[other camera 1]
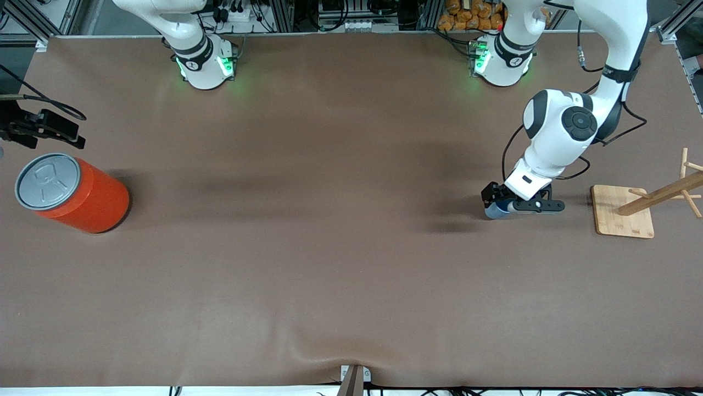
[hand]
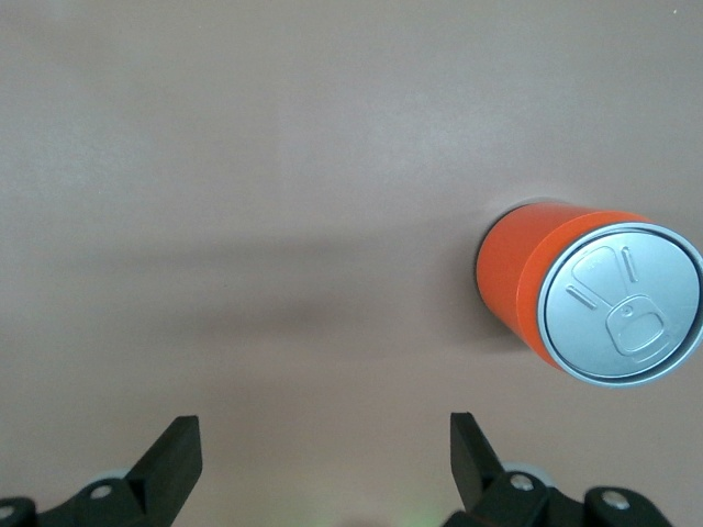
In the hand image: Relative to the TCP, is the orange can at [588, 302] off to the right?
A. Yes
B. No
A
